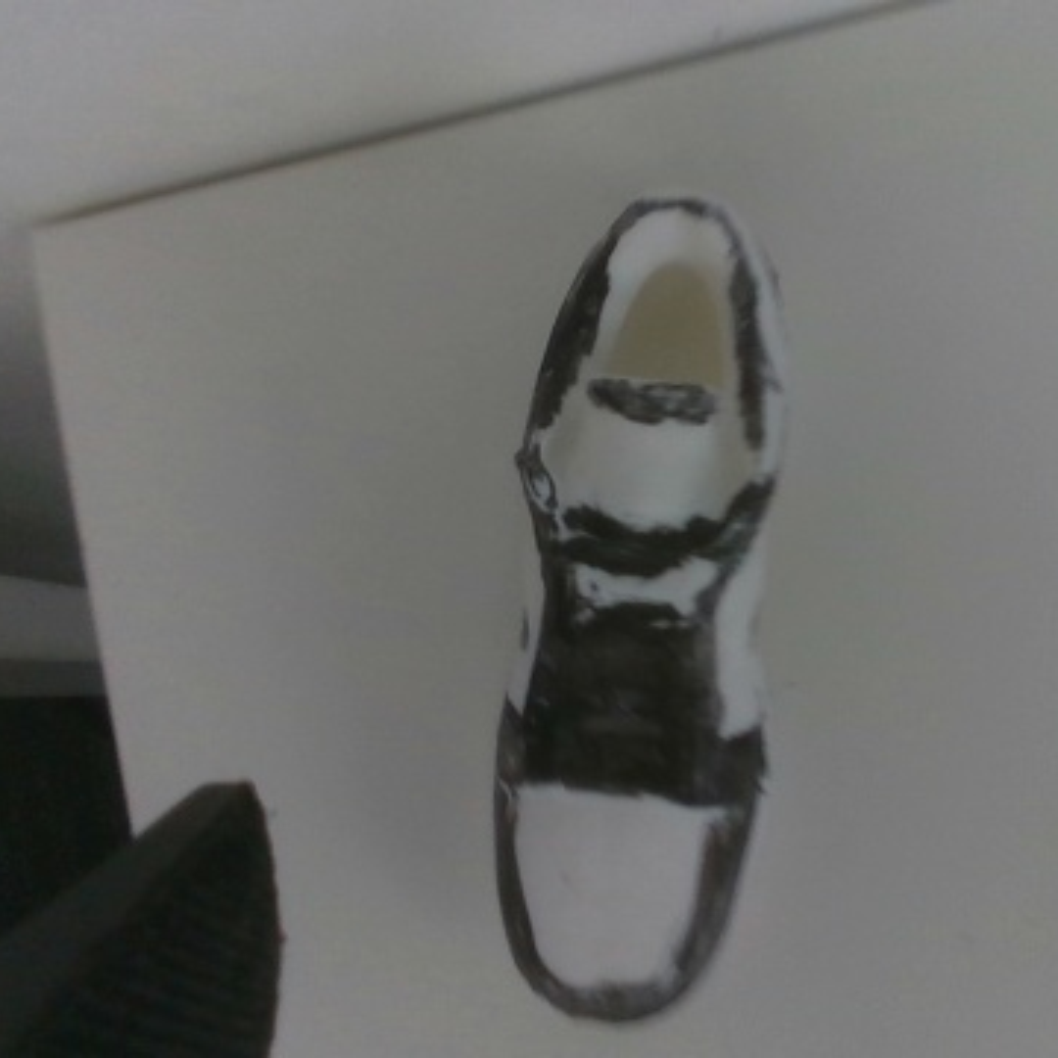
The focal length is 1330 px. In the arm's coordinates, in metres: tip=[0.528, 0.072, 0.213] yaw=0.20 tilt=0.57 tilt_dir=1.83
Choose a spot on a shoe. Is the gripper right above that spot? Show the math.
Shoe: at (636, 589)
Spot straight below the gripper: (705, 838)
Offset right in the image ≈ -0.011 m
Offset up in the image ≈ 0.046 m
Image right, in the arm's axes = (cos(yaw), sin(yaw)) = (cos(0.20), sin(0.20)) = (0.980, 0.199)
Image up, in the arm's axes = (-sin(yaw), cos(yaw)) = (-0.199, 0.980)
Move = offset right × image right + offset up × image up = -0.011 × (0.980, 0.199) + 0.046 × (-0.199, 0.980) = (-0.020, 0.043) m
New position = tip + move = (0.528, 0.072) + (-0.020, 0.043) = (0.508, 0.115) m
Length of the move = √((-0.020)² + 0.043²) = 0.047 m
Lined up (within 0.02 m)? 0.047 ≥ 0.02, so no
